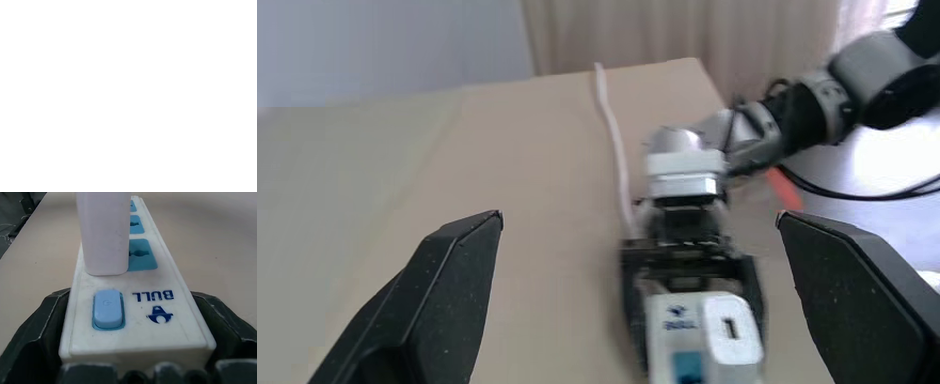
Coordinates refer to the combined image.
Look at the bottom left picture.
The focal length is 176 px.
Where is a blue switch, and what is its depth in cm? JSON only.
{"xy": [108, 309], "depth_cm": 6.8}
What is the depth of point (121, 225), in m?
0.071
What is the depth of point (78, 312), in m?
0.070
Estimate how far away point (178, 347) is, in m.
0.060
